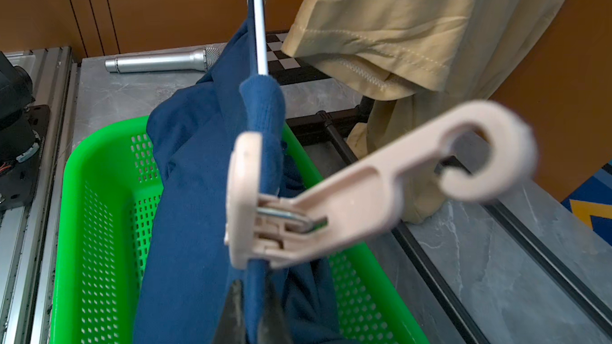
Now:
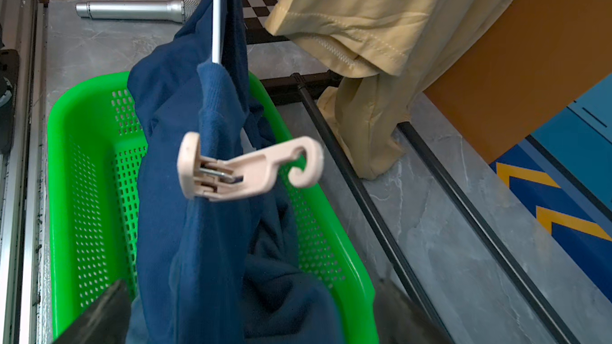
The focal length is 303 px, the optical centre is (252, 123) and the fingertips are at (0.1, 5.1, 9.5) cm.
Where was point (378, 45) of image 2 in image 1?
[412, 59]
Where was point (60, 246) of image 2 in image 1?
[62, 307]
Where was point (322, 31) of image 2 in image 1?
[346, 50]
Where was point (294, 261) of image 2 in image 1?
[333, 325]
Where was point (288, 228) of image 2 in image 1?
[323, 282]
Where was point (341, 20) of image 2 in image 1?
[366, 35]
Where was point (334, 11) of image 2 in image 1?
[357, 26]
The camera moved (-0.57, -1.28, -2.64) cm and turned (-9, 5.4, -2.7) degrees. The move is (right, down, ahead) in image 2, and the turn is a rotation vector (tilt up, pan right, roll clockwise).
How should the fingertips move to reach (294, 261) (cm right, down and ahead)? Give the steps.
Same point in image 1: (333, 325)
Lens distortion: small
With the camera's turn undone = (333, 325) rotated by (9, -5.4, 2.7) degrees = (290, 262)
Parallax in x = 290 - 294 = -4 px, too small to triangulate
Depth ~ 34.1 cm
Right of the camera ~ 4.8 cm
Down from the camera ~ 14.6 cm
Offset = (right, down, depth) - fingertips = (4.8, 14.6, 34.1) - (0.1, 5.1, 9.5) = (4.7, 9.5, 24.6) cm
Between the fingers? no
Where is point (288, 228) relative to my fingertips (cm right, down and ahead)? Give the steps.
Same point in image 1: (323, 282)
Lens distortion: small
With the camera's turn undone = (323, 282) rotated by (9, -5.4, 2.7) degrees = (284, 226)
Parallax in x = 284 - 288 = -4 px, too small to triangulate
Depth ~ 34.6 cm
Right of the camera ~ 4.1 cm
Down from the camera ~ 11.2 cm
Offset = (right, down, depth) - fingertips = (4.1, 11.2, 34.6) - (0.1, 5.1, 9.5) = (4.0, 6.1, 25.1) cm
Between the fingers? no
